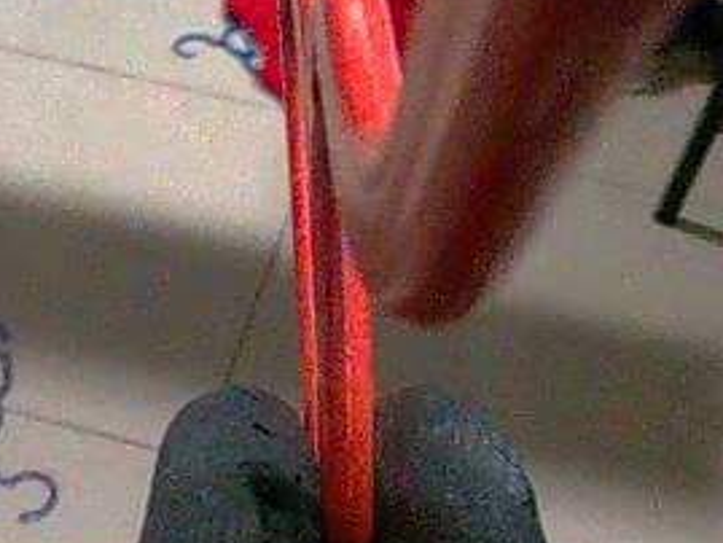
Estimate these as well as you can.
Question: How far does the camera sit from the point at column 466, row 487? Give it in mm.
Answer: 75 millimeters

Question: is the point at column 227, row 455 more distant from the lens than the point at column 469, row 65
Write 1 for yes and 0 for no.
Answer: 1

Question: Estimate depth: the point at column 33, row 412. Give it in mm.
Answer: 1013 millimeters

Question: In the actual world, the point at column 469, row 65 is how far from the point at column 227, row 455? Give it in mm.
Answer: 36 millimeters

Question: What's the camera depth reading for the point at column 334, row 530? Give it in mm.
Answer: 73 millimeters

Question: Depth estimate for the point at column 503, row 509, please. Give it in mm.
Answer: 74 millimeters

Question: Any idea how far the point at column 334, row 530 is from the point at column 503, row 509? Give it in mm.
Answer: 12 millimeters

